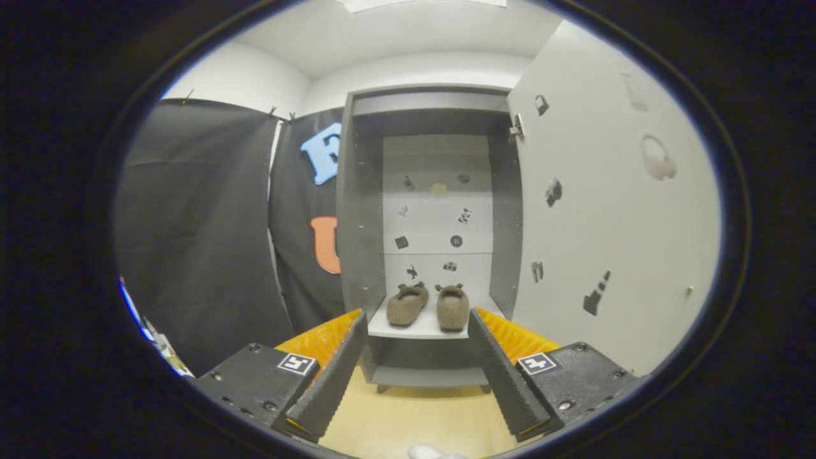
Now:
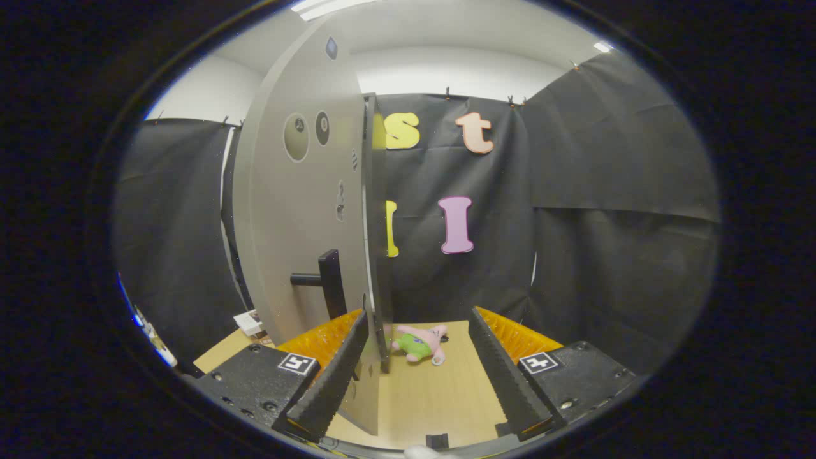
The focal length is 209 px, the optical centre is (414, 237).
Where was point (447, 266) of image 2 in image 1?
hidden
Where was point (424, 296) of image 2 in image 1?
hidden
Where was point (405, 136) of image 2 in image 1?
hidden
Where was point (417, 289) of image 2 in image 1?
hidden
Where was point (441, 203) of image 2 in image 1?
hidden
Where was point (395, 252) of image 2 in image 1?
hidden
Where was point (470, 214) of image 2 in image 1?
hidden
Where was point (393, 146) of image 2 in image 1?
hidden
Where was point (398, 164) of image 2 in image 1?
hidden
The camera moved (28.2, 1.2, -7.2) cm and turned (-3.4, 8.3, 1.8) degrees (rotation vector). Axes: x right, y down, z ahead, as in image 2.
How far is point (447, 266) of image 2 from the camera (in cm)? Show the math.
Same point in image 1: hidden, so can't triangulate
Depth by eye ≈ 111.8 cm
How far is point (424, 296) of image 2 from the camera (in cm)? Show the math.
Same point in image 1: hidden, so can't triangulate
Depth by eye ≈ 114.9 cm
